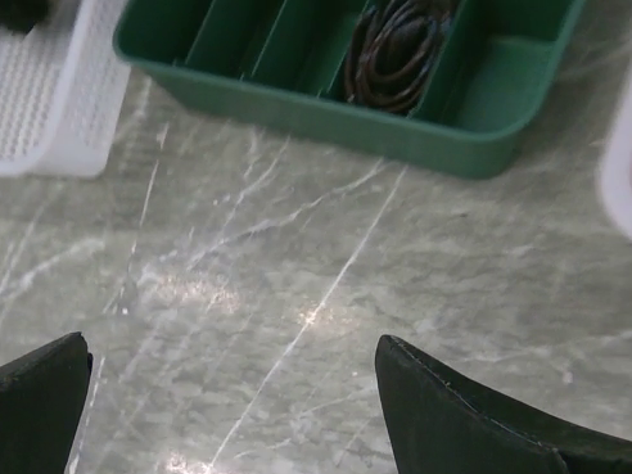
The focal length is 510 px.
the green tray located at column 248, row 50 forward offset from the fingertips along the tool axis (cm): 35.2
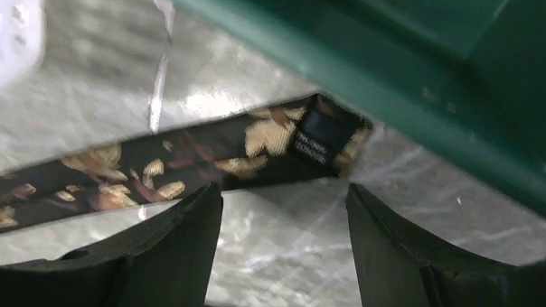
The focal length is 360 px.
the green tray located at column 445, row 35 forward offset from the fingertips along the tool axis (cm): 2.4
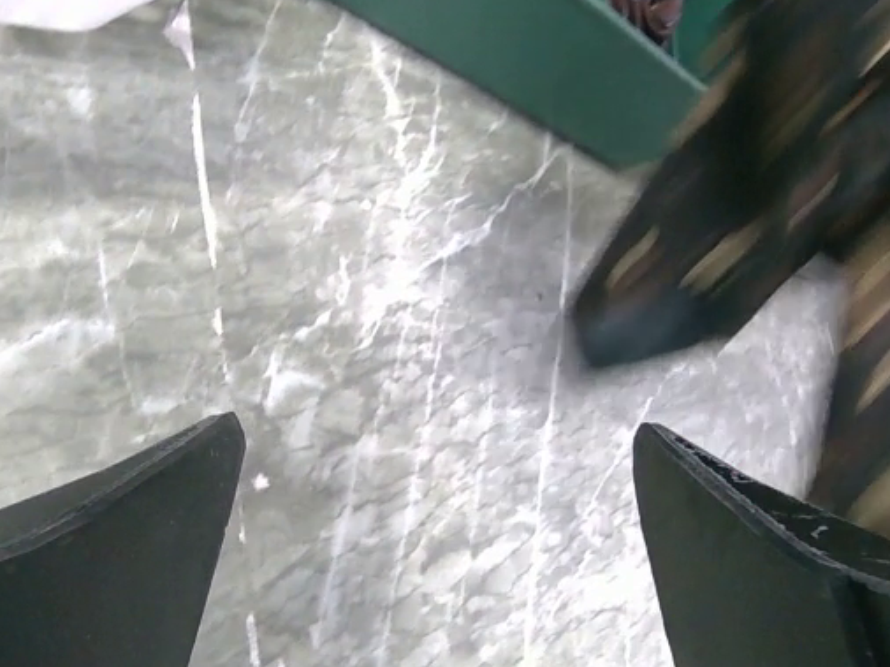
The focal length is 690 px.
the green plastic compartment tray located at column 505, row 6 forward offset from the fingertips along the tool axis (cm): 20.7
